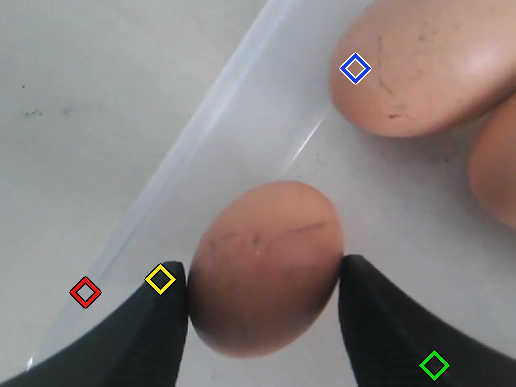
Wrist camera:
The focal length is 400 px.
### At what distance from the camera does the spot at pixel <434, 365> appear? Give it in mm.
65mm

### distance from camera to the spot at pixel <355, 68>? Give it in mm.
114mm

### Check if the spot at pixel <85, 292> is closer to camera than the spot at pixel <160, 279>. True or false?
false

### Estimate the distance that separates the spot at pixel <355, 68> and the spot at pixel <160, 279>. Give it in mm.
79mm

